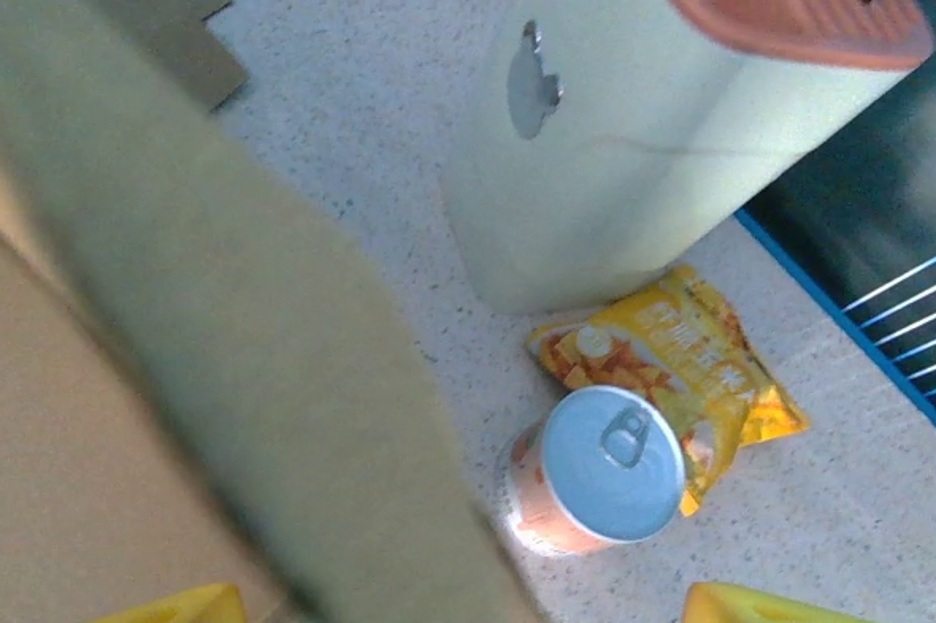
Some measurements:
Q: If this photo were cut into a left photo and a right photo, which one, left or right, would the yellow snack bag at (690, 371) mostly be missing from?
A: left
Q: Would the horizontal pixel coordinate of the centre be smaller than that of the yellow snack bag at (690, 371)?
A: yes
